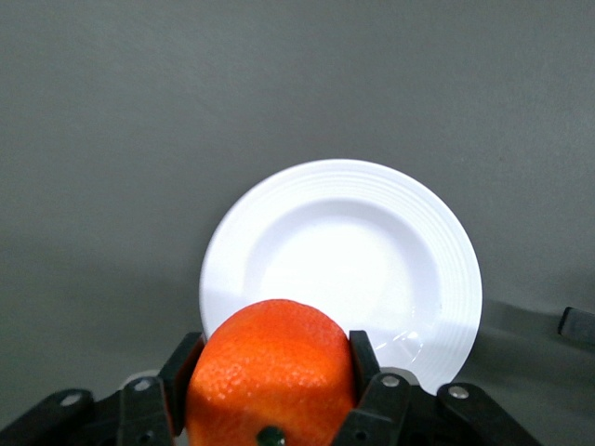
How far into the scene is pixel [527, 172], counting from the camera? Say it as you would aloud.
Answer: thirty centimetres
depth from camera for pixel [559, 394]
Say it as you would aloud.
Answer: thirty-one centimetres
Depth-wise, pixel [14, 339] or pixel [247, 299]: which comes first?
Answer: pixel [247, 299]
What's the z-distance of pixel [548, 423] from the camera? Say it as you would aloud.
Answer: thirty-two centimetres
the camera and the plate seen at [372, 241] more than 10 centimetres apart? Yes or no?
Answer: yes
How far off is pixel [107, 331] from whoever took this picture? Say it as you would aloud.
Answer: thirty-four centimetres
